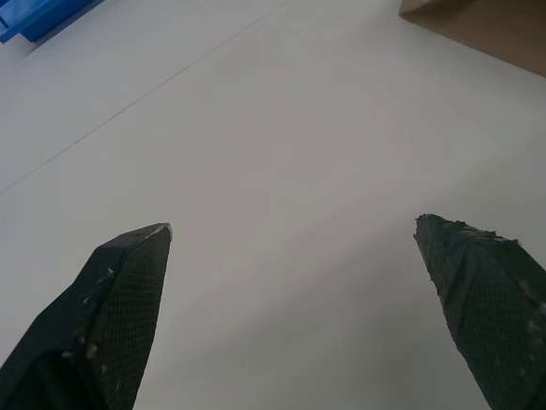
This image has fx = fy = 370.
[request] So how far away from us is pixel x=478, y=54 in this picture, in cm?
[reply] about 19.2cm
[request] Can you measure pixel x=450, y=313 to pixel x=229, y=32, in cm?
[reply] about 25.3cm
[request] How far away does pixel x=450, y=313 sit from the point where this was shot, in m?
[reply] about 0.084m
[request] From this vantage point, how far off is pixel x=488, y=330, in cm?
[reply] about 7.1cm
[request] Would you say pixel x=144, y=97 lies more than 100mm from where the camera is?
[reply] yes
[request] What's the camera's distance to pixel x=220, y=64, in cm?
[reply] about 26.0cm
